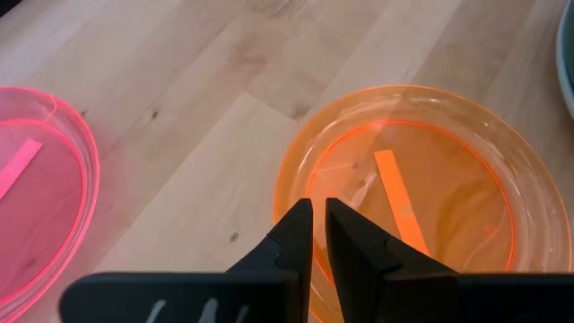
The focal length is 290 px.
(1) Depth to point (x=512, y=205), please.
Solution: 6.5 inches
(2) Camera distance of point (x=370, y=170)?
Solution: 6.8 inches
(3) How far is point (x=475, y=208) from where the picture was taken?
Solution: 6.5 inches
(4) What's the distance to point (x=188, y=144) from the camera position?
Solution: 7.2 inches
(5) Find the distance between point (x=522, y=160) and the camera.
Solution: 6.9 inches
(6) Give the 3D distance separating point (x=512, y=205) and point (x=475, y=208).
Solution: 0.9 inches
